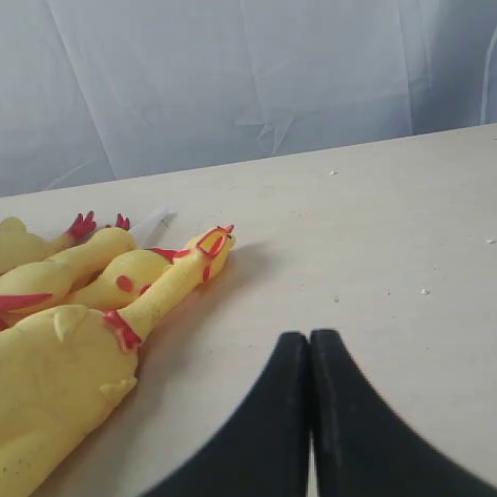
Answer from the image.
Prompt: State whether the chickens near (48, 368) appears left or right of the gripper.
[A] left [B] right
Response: A

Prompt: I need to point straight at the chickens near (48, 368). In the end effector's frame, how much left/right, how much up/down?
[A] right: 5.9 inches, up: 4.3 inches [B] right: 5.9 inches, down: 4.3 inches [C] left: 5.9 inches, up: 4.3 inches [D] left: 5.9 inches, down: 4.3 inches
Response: D

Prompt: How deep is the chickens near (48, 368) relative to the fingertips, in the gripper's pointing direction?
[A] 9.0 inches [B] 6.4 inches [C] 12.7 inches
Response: B

